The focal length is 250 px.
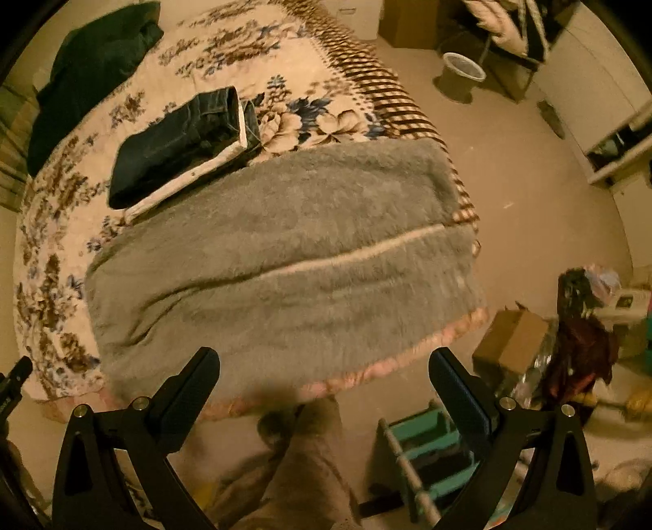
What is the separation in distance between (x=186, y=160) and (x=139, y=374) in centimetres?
31.3

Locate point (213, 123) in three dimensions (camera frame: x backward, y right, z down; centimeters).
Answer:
(-27.6, -15.9, -21.6)

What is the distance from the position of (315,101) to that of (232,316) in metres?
0.330

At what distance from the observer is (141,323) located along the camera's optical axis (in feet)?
0.853

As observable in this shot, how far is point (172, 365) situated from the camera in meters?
0.247

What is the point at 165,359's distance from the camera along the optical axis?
24.8 cm

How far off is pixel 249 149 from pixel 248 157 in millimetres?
13

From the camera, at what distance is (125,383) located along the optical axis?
0.238m

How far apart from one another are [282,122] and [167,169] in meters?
0.190

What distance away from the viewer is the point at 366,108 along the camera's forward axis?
0.309 metres

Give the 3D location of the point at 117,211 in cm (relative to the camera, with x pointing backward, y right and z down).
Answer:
(-28.1, -33.3, -10.3)

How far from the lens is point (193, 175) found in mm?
291

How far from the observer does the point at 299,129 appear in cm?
30.8

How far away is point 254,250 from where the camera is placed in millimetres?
259
